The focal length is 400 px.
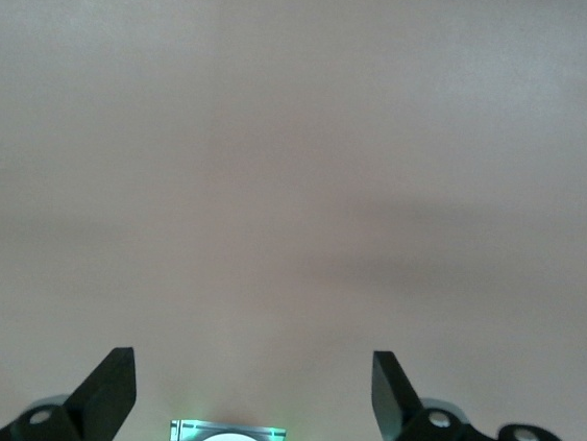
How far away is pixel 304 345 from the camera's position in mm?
651

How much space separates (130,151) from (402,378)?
507 millimetres

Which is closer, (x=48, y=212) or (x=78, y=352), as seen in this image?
(x=48, y=212)

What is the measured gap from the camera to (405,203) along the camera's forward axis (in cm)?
58.5

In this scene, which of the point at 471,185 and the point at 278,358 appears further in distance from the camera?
the point at 278,358

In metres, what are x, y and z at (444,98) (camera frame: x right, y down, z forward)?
(0.203, -0.164, 0.541)

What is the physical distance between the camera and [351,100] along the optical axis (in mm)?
535

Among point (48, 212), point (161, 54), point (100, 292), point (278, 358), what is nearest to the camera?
point (161, 54)

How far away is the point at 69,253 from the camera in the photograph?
0.581m

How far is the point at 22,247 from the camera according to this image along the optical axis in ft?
1.883

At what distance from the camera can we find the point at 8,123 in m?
0.519

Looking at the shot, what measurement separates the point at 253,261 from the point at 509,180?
388 mm

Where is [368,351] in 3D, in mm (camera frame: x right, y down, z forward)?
(122, 213, 661)

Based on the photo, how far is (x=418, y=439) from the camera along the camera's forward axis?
0.099 m

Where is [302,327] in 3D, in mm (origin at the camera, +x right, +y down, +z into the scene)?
(15, 169, 640)

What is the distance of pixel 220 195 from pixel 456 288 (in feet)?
1.271

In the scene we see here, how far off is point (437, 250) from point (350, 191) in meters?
0.164

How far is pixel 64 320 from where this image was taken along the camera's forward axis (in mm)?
615

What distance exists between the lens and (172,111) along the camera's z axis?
0.527 meters

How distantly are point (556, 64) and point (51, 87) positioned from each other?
664 millimetres

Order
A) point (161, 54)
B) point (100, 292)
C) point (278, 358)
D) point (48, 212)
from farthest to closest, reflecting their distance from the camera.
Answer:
point (278, 358) > point (100, 292) > point (48, 212) > point (161, 54)

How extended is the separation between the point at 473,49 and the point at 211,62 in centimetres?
34.2

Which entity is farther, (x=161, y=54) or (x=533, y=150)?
(x=533, y=150)
